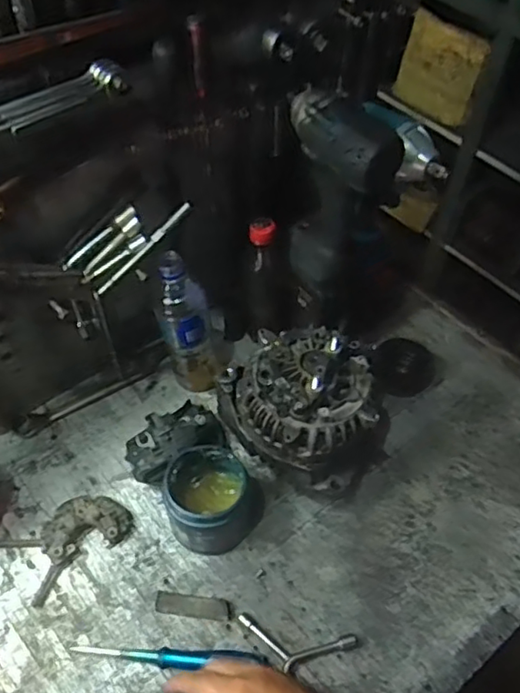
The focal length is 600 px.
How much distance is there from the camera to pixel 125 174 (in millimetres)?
651

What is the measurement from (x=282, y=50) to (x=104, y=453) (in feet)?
1.633

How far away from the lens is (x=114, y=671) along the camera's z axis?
1.933ft

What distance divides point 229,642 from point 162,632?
0.240 feet

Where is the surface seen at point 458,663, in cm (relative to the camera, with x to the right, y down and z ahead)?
(21.3, 33.8, 60.0)

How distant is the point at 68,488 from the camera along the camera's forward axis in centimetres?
72.7

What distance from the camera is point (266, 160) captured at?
761mm

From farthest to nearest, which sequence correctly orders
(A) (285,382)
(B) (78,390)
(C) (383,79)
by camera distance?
(C) (383,79), (B) (78,390), (A) (285,382)

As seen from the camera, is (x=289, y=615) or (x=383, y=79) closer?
(x=289, y=615)

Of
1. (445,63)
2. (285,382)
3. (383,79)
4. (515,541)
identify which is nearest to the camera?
(285,382)

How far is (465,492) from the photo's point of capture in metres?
0.737

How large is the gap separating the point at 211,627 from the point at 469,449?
40.1cm

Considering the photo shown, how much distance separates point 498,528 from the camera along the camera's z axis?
27.96 inches

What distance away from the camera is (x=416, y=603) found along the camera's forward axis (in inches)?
25.11

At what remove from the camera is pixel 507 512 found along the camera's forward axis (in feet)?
2.367

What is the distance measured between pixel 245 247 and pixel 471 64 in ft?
3.470

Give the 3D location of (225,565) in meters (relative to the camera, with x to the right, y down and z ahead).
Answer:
(-0.040, 0.252, 0.667)

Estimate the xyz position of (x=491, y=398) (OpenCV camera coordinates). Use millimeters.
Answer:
(323, 74, 830)

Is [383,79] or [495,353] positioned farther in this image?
[383,79]

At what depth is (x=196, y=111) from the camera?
2.100ft

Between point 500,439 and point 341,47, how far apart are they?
51.5 cm

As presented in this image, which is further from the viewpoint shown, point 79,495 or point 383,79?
point 383,79

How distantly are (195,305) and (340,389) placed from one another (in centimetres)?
20.7
